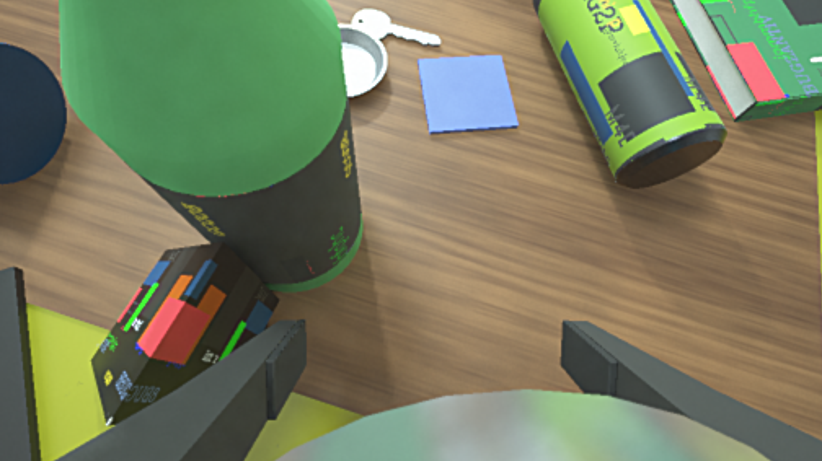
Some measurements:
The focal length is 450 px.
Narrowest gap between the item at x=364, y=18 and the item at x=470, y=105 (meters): 0.011
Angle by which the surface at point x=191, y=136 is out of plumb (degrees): 31
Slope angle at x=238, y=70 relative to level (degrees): 59
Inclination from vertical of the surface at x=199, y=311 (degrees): 0
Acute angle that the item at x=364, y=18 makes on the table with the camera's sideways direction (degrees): 15
